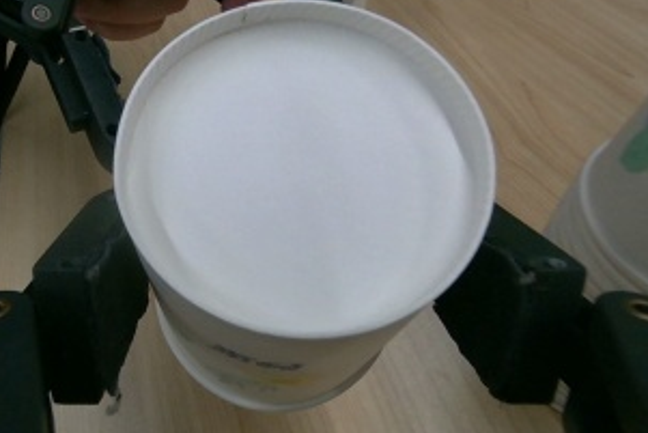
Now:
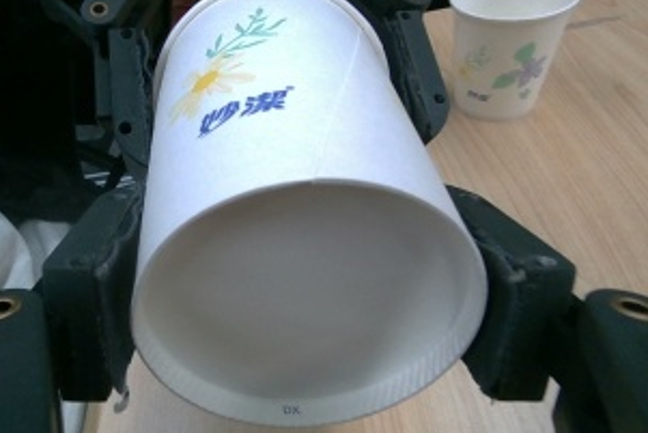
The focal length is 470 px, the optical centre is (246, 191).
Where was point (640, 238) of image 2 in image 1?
hidden
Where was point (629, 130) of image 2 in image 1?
[437, 36]
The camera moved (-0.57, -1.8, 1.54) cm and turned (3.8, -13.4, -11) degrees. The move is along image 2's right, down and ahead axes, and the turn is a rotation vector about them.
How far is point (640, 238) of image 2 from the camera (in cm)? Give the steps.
Same point in image 1: hidden, so can't triangulate
Depth ~ 24.0 cm
